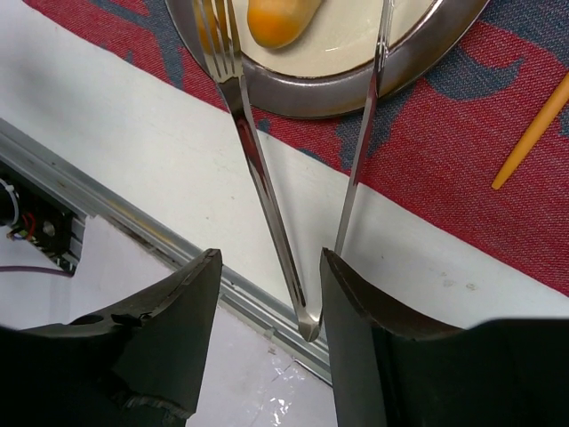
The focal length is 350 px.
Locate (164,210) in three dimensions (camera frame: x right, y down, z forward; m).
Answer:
(-0.123, -0.009, 0.355)

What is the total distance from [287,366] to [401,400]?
306 millimetres

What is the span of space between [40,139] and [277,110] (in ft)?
1.078

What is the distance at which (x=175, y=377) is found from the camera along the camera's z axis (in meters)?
0.093

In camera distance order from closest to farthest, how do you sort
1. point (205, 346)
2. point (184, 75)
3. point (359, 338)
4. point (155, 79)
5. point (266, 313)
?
point (359, 338)
point (205, 346)
point (184, 75)
point (155, 79)
point (266, 313)

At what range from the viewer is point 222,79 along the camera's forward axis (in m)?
0.247

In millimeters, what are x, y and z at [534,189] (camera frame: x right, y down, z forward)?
(151, -18, 208)

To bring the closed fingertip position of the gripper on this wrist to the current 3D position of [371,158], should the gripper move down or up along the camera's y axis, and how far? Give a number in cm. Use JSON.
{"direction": "up", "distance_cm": 5.8}

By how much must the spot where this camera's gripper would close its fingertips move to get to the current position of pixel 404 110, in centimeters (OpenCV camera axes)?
(8.3, -8.6, 7.4)

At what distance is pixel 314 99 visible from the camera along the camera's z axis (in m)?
0.226

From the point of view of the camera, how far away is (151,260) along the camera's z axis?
0.379 m

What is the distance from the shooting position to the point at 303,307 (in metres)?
0.316

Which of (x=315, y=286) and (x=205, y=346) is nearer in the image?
(x=205, y=346)

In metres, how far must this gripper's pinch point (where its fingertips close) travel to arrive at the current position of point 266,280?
0.182

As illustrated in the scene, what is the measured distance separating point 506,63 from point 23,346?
243 mm

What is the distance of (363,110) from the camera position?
23.4 centimetres

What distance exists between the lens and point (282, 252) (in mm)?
302

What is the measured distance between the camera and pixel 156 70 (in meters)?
0.294

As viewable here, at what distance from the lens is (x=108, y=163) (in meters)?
0.368

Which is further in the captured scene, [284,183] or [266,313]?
[266,313]

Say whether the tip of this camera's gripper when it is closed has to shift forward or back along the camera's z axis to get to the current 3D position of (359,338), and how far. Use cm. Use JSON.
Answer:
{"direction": "back", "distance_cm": 7.2}

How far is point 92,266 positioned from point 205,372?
0.633ft

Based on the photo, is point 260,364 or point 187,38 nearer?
point 187,38

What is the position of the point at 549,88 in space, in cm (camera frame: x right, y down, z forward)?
(14.8, -7.3, 19.2)

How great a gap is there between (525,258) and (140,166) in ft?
1.103

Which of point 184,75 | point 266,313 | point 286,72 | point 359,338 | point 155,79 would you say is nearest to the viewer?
point 359,338

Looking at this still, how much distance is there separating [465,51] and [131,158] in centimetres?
30.4
